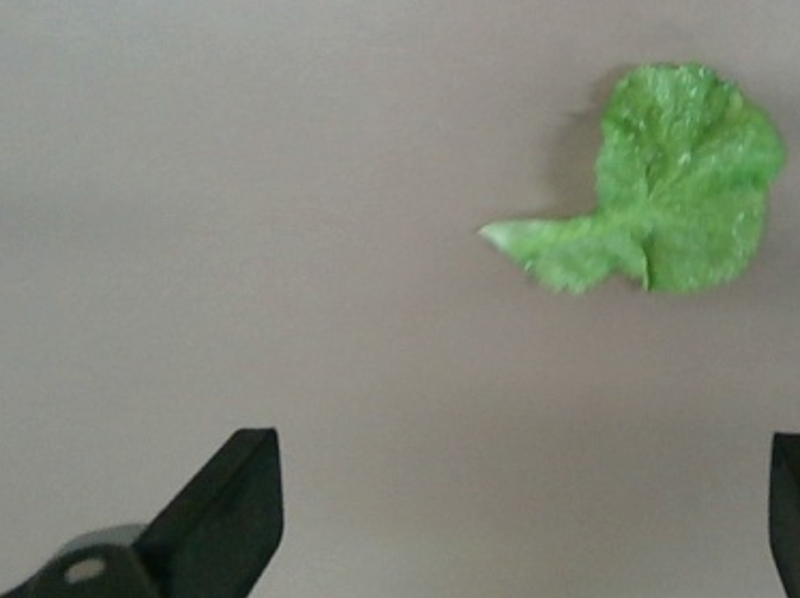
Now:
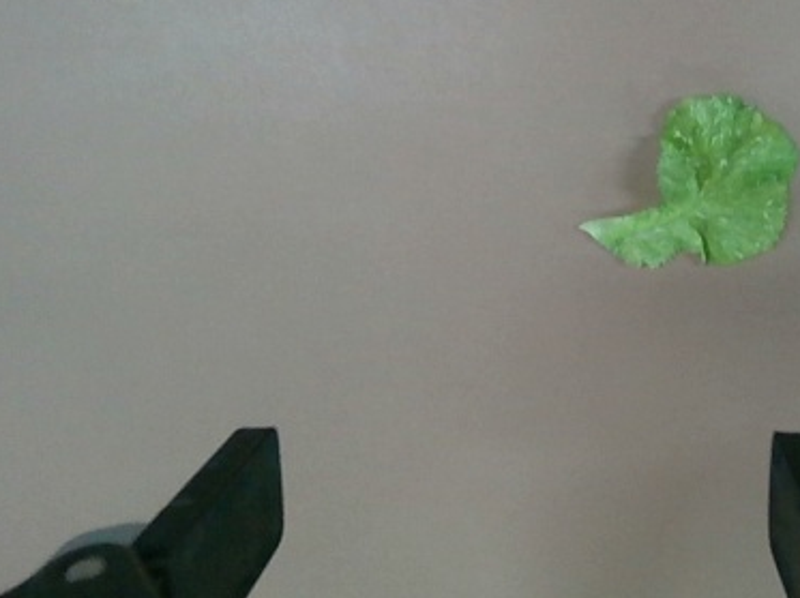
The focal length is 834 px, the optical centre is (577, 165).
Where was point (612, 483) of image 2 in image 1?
[500, 561]
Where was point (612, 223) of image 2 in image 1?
[526, 230]
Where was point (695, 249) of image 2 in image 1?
[636, 272]
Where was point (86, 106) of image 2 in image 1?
out of view
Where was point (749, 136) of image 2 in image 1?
[723, 124]
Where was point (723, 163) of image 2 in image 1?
[685, 159]
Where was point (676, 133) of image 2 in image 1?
[624, 113]
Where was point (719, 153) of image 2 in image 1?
[681, 144]
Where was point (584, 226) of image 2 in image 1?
[487, 230]
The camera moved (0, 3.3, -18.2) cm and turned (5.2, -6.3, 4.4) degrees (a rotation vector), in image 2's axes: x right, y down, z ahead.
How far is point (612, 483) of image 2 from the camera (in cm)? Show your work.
Same point in image 1: (500, 561)
Lens distortion: small
Without the rotation = (500, 561) rotated by (-5.2, 6.3, -4.4) degrees = (625, 659)
Parallax in y = 659 − 483 = 176 px
Pixels from centre = 659 − 165 = 494 px
Depth = (focal length × move down − pixels from centre × move ahead) ÷ parallax = (834 × 3.3 − 494 × (-18.2)) ÷ 176 = (2752.2 − (-8990.8)) ÷ 176 = 11743 ÷ 176 = 66.7 cm
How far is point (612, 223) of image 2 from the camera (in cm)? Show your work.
Same point in image 1: (526, 230)
Lens distortion: small
Without the rotation = (526, 230) rotated by (-5.2, 6.3, -4.4) degrees = (626, 307)
Parallax in y = 307 − 223 = 84 px
Pixels from centre = 307 − 165 = 142 px
Depth = (focal length × move down − pixels from centre × move ahead) ÷ parallax = (834 × 3.3 − 142 × (-18.2)) ÷ 84 = (2752.2 − (-2584.4)) ÷ 84 = 5336.6 ÷ 84 = 63.5 cm
